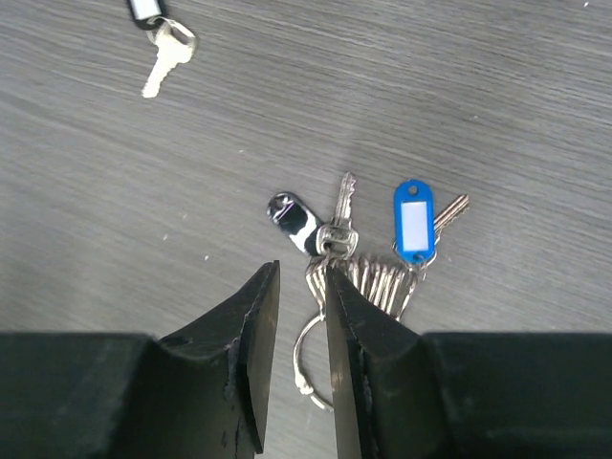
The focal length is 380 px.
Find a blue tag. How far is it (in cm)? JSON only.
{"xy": [413, 200], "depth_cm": 21.9}
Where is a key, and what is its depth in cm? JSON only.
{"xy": [337, 236], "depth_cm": 23.6}
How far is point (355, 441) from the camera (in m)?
0.074
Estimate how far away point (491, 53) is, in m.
0.198
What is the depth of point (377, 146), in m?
0.221
